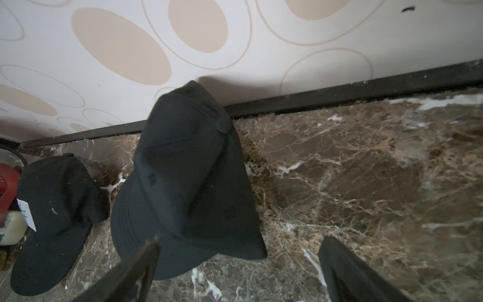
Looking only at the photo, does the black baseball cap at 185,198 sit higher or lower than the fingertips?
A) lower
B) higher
B
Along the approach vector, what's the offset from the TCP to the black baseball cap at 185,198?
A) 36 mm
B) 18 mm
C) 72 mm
A
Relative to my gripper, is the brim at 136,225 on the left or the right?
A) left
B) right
A
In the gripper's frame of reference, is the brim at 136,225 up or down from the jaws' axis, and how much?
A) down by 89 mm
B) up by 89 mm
A
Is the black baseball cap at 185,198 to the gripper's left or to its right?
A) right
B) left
B
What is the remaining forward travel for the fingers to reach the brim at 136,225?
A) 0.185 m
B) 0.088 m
B
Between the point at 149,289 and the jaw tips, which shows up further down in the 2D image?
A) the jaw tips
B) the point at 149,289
B
